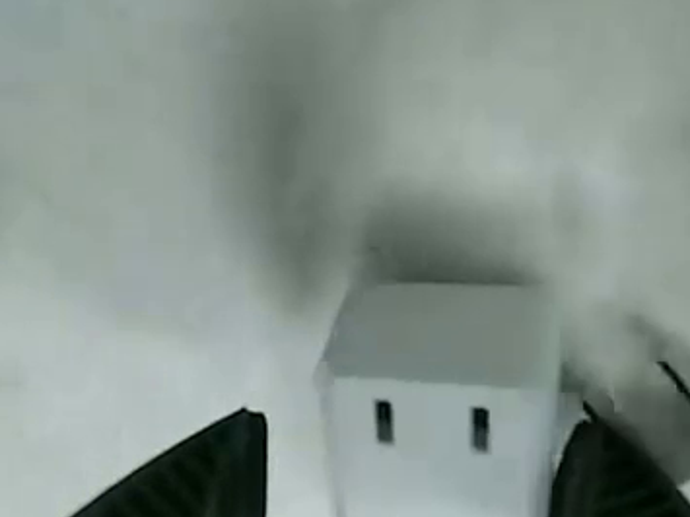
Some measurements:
Tell me the distance from the camera to the point at [622, 263].
0.112 metres
From the camera, how far is the point at [296, 280]?
0.126 metres
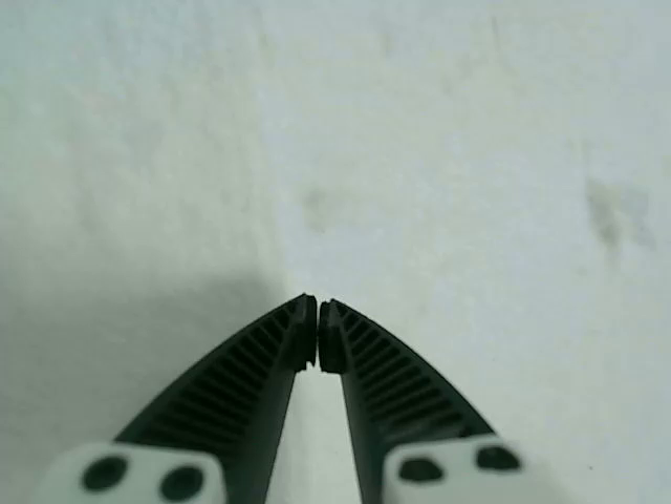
Tell me the distance from the camera to the point at [67, 23].
0.125 metres
From the camera, how far is the point at [647, 156]?
0.192 metres
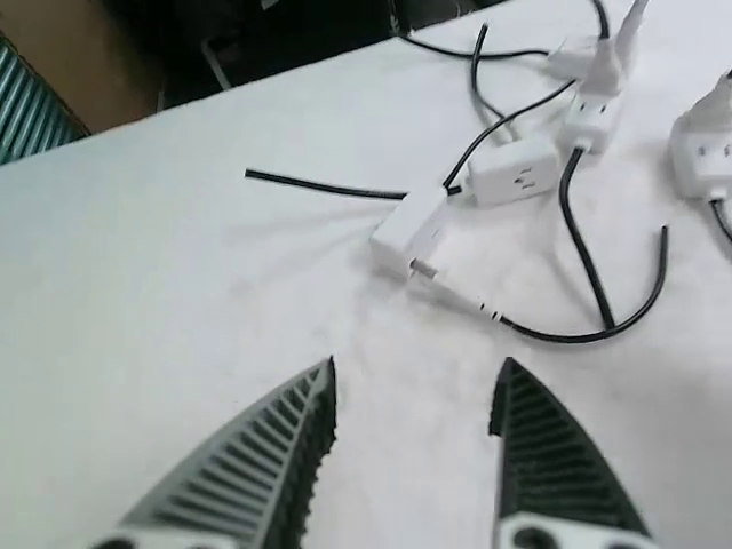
Tell me the distance from the camera to the point at [679, 236].
0.273 metres
From the camera, how far is the point at [646, 348]?
0.241 metres
